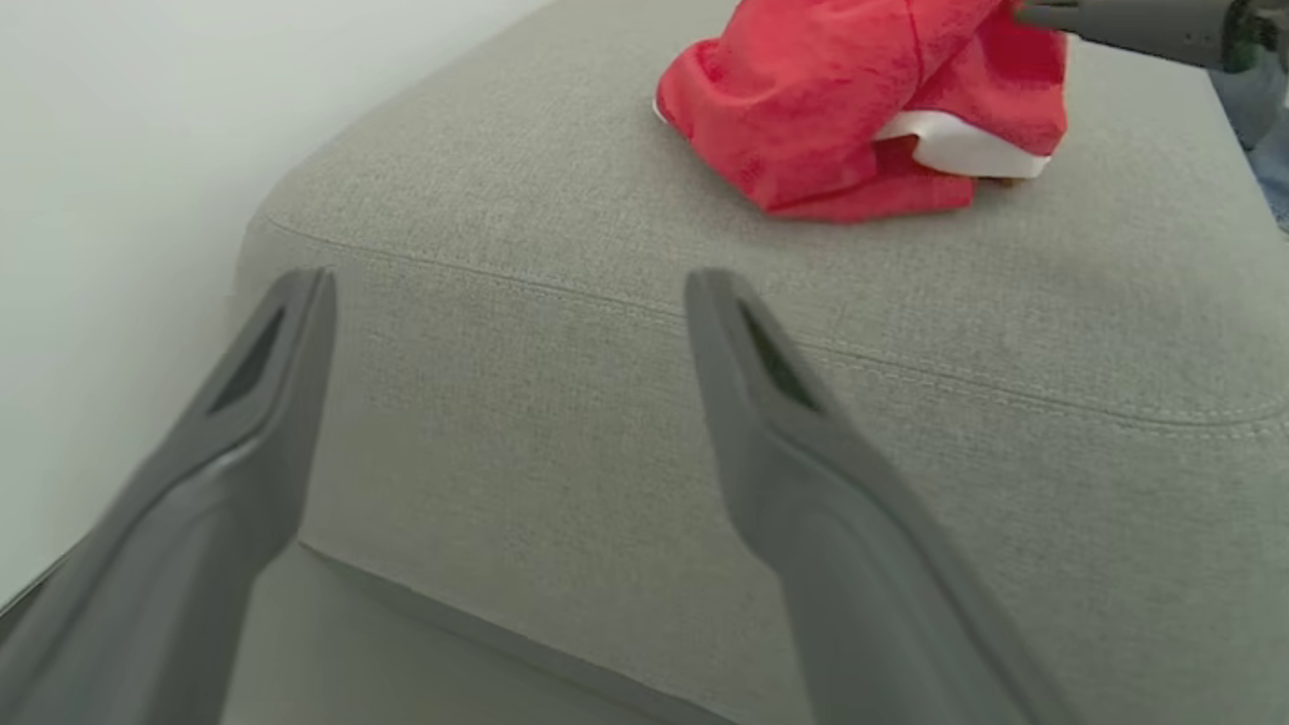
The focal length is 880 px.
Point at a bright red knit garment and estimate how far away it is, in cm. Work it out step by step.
Location: (869, 91)
Edges: (659, 109), (1064, 63)
Apparent size = sqrt((1064 - 659)^2 + (109 - 63)^2) = 408 px
Actual size: about 18.8 cm
Distance from the camera = focal length * actual size / apparent size = 880 * 18.8 / 408 = 40.5 cm
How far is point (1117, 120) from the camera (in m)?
0.476
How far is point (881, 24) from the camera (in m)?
0.369
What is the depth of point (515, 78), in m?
0.590
